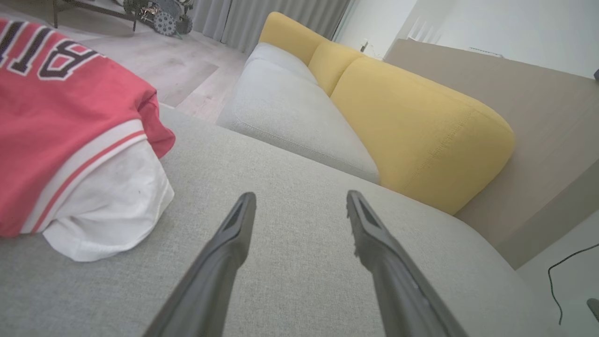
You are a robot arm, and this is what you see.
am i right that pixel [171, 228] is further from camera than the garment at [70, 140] Yes.
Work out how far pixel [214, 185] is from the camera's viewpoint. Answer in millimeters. 311 mm.
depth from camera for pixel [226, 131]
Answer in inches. 18.6 in.
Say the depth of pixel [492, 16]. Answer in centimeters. 130.1 cm.
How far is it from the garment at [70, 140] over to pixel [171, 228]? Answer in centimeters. 11.4 cm.
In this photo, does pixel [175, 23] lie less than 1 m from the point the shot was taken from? No.
